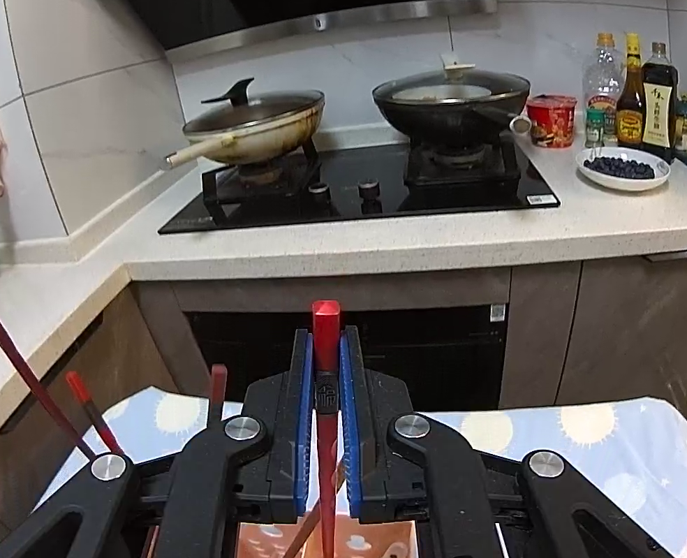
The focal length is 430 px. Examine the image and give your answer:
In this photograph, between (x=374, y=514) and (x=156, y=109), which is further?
(x=156, y=109)

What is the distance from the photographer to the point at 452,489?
6.0cm

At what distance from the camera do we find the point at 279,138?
81.5 centimetres

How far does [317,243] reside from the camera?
0.688 metres

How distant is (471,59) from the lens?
3.202 ft

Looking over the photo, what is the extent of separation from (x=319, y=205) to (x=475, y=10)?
0.624m

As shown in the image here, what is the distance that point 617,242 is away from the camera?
1.857 ft

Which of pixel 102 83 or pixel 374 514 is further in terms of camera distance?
pixel 102 83

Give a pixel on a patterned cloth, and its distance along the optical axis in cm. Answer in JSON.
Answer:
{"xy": [570, 438], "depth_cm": 37.1}

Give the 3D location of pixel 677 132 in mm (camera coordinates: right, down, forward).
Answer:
(767, -307, 724)

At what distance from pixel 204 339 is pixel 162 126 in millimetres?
633

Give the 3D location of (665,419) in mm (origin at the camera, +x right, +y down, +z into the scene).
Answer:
(346, 161, 353)

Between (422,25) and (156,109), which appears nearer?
(422,25)

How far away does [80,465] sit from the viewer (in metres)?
0.416

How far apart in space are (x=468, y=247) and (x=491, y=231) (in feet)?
0.171

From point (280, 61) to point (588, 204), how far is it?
33.64 inches

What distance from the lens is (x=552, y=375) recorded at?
2.438 feet

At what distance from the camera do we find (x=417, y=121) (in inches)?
29.59

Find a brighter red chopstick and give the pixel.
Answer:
(326, 466)
